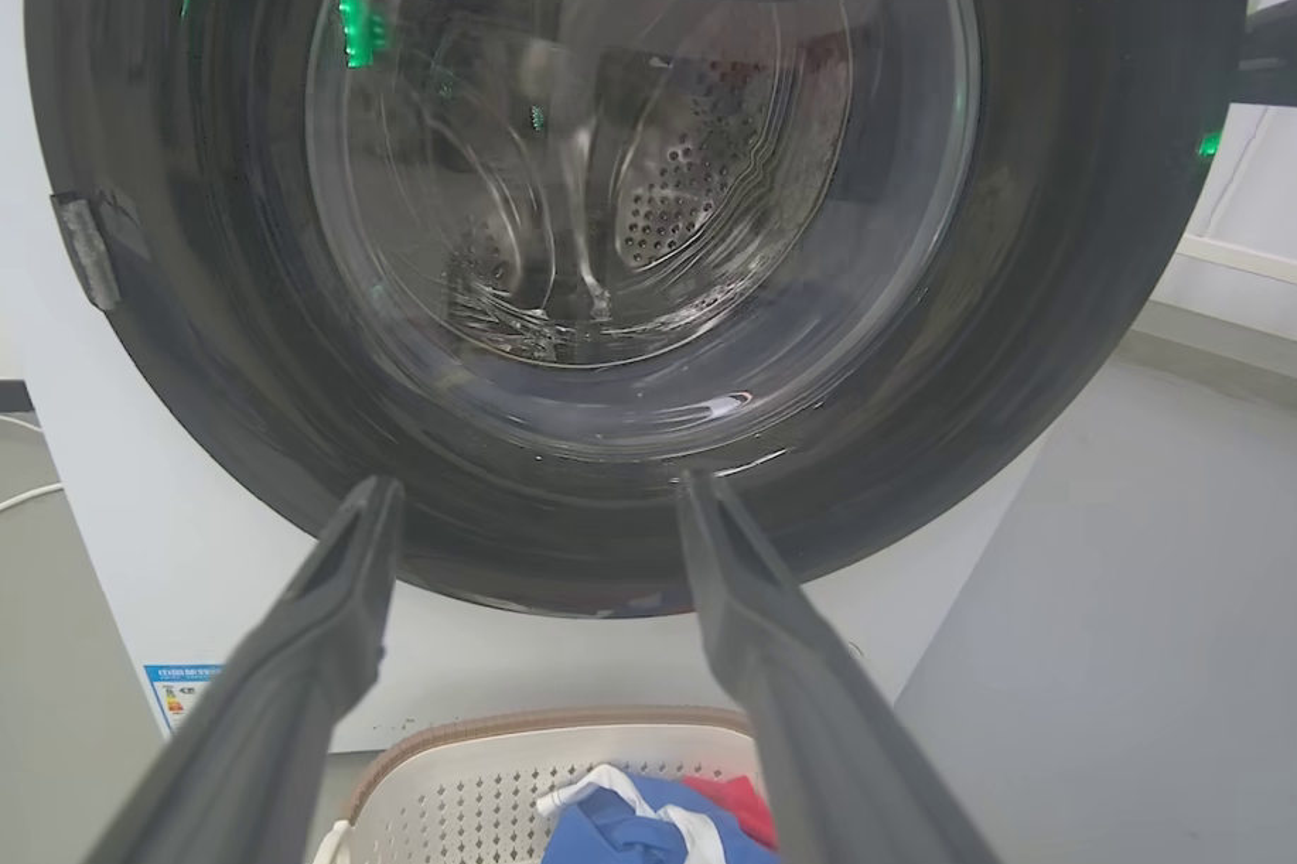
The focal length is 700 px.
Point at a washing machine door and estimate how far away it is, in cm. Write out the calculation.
Location: (1086, 311)
Edge pixels: (85, 287), (1153, 287)
Size in pixels = 1153 - 85 = 1068 px
Physical size ≈ 47.9 cm
Distance = focal length · physical size / size in pixels = 700 · 47.9 / 1068 = 31.4 cm
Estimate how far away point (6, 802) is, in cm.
52.4
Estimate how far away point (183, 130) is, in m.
0.28
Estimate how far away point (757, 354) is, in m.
0.42
